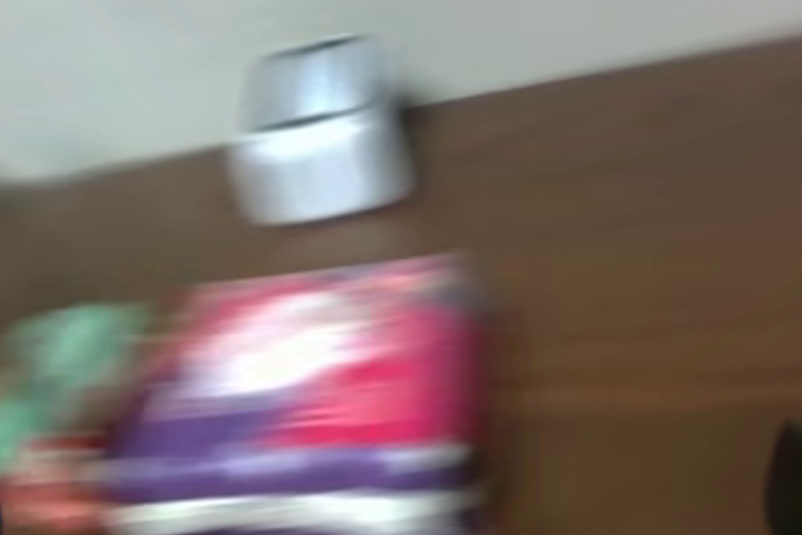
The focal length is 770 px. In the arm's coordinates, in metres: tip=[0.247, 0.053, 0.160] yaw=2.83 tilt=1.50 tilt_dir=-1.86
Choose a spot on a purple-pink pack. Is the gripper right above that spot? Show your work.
Purple-pink pack: at (293, 432)
Spot straight below the gripper: below the image
Gap right in the image ~ -0.062 m
Gap up in the image ~ 0.139 m
Image right, in the arm's axes = (cos(yaw), sin(yaw)) = (cos(2.83), sin(2.83)) = (-0.952, 0.307)
Image up, in the arm's axes = (-sin(yaw), cos(yaw)) = (-0.307, -0.952)
Move = gap right * image right + gap up * image up = -0.062 * (-0.952, 0.307) + 0.139 * (-0.307, -0.952) = (0.016, -0.151) m
New position = tip + move = (0.247, 0.053) + (0.016, -0.151) = (0.263, -0.098) m
Distance to move = sqrt(0.016**2 + (-0.151)**2) = 0.152 m
Lined up (within 0.02 m)? 0.152 >= 0.02, so no
